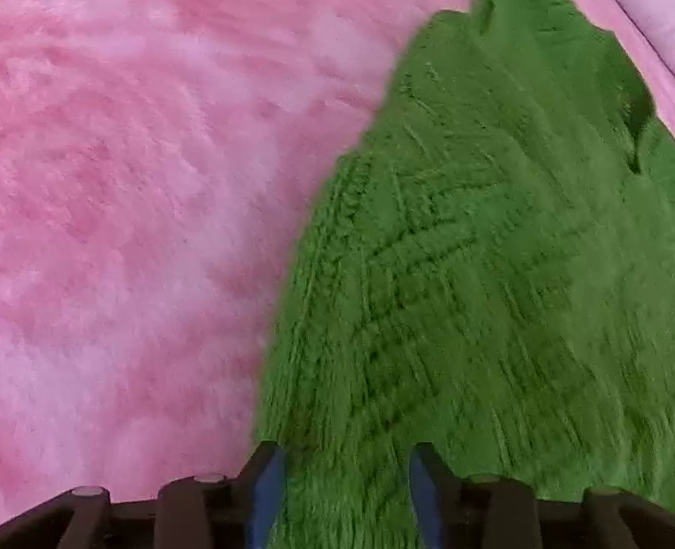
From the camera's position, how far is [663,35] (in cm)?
62.4

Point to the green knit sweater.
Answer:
(494, 308)

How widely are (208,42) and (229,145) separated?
0.05 metres

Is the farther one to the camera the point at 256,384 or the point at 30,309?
the point at 256,384

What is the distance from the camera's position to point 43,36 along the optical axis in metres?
0.17

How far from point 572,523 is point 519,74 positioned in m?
0.29

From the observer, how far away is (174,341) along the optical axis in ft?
0.59

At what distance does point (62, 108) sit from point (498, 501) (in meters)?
0.18

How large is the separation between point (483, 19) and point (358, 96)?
12.8cm

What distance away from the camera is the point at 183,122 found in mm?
208

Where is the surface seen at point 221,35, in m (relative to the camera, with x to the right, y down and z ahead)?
(-0.053, -0.109, 0.233)

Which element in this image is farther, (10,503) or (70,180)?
(70,180)

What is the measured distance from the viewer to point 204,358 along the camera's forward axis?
18.6 centimetres

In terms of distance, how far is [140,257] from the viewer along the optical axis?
181 millimetres

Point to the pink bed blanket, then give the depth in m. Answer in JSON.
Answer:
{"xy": [26, 181], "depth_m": 0.157}

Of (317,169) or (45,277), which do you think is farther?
(317,169)

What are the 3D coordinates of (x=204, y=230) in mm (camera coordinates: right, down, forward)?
(-49, -16, 200)

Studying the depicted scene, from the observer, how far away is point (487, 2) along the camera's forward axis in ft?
1.11

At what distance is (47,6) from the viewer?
17.7 centimetres
